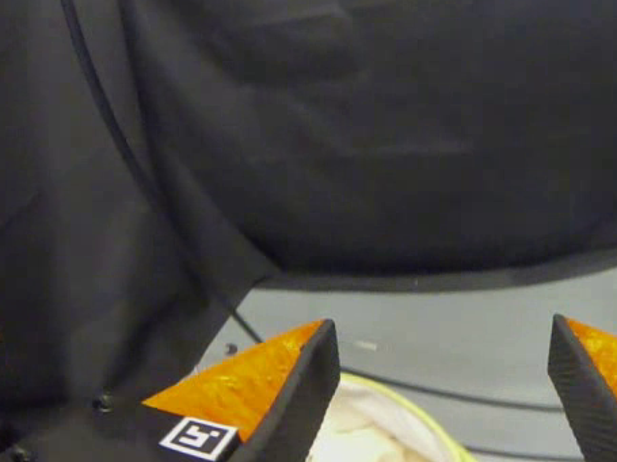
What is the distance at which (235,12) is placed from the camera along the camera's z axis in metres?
0.86

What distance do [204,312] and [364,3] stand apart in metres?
1.27

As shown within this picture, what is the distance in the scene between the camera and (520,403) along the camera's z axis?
969 millimetres

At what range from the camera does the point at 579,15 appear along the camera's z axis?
62.2 cm

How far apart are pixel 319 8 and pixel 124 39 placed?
1.935 ft

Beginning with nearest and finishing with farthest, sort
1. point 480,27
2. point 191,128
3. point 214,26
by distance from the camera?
point 480,27 → point 214,26 → point 191,128

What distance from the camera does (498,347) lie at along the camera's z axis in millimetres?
1127

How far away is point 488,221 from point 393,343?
20.85 inches

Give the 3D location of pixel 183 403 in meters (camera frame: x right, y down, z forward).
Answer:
(-0.036, 0.052, 0.104)

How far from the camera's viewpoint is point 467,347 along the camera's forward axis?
1.18 meters

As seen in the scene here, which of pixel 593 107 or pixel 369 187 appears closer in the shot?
pixel 593 107

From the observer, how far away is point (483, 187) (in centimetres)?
100.4

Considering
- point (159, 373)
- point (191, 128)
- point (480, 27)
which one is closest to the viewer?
point (480, 27)

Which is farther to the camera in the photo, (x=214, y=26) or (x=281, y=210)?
(x=281, y=210)

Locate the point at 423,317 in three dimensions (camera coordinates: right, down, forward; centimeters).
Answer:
(34.4, 31.9, 131.6)

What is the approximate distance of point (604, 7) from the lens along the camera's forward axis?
23.20 inches

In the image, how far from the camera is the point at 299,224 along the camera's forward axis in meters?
1.27

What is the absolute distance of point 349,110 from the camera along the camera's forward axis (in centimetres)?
96.1

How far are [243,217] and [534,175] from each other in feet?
2.77

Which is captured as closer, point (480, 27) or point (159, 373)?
point (480, 27)

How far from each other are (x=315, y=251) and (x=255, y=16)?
783 millimetres

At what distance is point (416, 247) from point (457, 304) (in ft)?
0.89

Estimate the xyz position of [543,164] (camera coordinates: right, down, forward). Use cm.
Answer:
(55.2, -16.8, 90.5)
